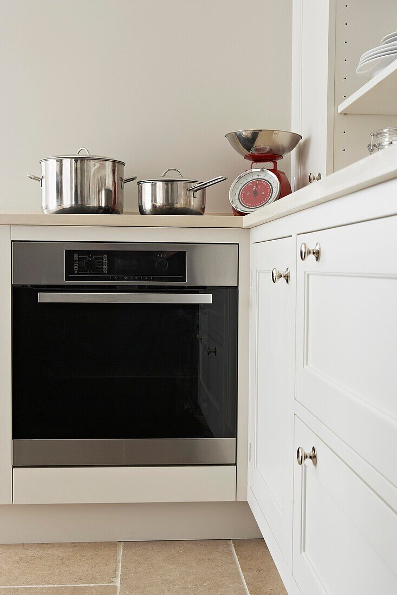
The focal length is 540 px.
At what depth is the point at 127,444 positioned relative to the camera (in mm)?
1749

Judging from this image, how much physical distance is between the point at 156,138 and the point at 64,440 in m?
1.21

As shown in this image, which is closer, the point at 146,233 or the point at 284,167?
the point at 146,233

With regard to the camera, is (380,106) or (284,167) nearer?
(380,106)

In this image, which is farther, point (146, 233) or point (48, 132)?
point (48, 132)

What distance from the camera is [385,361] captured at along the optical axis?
0.73 meters

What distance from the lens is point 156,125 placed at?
7.11ft

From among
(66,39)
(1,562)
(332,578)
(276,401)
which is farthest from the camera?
(66,39)

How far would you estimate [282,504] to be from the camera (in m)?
1.29

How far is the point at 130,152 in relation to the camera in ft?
7.09

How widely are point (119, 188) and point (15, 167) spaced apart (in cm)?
55

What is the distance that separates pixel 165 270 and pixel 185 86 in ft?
2.89

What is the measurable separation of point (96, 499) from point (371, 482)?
121 centimetres

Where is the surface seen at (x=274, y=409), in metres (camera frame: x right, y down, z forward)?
(0.20, 0.29, 1.42)

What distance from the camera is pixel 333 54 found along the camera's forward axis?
166cm

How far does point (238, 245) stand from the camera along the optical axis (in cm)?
176

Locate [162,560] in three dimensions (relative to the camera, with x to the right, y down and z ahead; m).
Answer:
(-0.12, 0.84, 1.72)

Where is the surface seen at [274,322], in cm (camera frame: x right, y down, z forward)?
(20, 6, 142)

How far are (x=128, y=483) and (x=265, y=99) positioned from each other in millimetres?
1558

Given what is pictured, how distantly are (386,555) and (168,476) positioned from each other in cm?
112

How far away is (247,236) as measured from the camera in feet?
5.78

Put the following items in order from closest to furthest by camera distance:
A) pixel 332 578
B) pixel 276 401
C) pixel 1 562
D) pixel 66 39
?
pixel 332 578 < pixel 276 401 < pixel 1 562 < pixel 66 39

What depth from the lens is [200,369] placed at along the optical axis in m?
1.76
